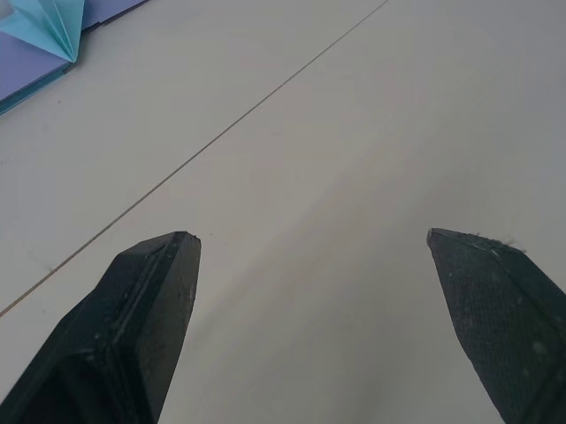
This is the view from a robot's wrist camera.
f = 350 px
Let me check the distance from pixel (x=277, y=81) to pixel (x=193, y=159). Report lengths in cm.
9.4 cm
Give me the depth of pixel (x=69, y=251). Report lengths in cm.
20.3 cm
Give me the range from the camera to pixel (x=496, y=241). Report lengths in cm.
7.9 cm
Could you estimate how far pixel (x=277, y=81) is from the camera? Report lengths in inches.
10.8 in
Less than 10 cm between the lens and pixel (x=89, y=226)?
No
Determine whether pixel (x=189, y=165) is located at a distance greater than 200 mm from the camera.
Yes
